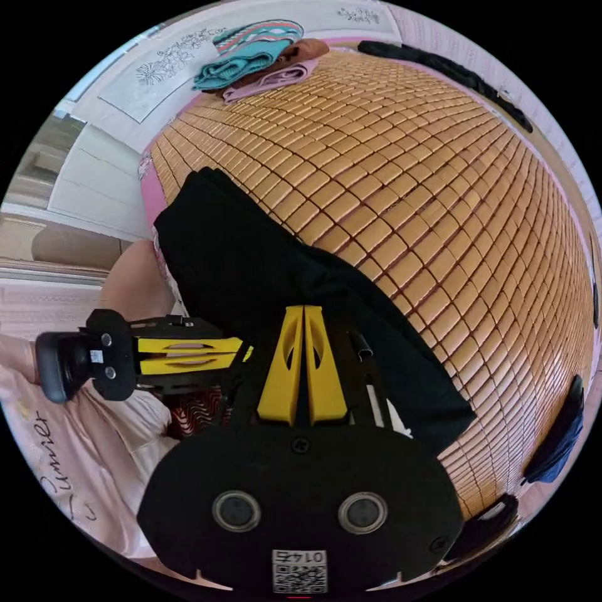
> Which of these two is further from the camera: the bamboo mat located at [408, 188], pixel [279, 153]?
pixel [279, 153]
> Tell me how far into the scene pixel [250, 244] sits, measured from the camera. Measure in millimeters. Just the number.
195
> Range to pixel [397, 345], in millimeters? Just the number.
161
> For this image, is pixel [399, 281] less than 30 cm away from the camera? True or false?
true
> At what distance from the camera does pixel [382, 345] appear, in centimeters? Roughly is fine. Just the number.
16
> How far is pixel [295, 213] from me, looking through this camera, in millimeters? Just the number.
195
